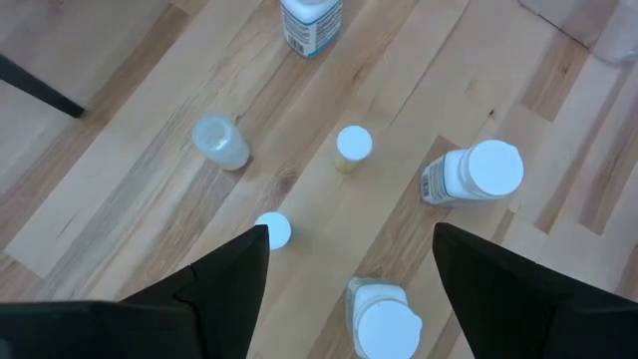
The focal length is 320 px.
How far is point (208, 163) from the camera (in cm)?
29.4
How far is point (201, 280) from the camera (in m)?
0.067
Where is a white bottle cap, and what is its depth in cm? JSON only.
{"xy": [389, 328], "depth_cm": 19.6}
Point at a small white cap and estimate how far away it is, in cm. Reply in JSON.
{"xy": [280, 229], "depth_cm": 22.5}
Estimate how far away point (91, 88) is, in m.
0.300
